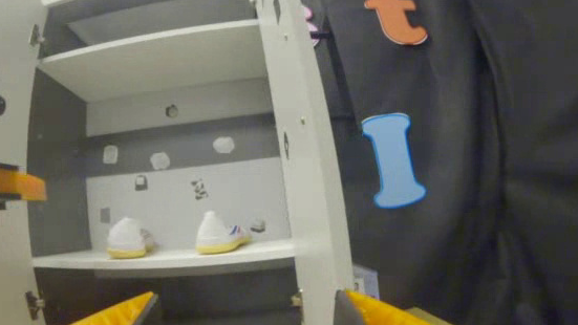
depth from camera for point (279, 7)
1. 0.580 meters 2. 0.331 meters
2
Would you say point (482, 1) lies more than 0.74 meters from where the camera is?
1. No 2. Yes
2
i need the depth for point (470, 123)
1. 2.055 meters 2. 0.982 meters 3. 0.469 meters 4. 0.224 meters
2
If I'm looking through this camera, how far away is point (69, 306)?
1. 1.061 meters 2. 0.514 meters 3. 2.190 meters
2
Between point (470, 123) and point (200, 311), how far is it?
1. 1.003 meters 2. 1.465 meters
1
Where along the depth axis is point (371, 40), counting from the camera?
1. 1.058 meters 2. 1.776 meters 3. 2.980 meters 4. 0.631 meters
1
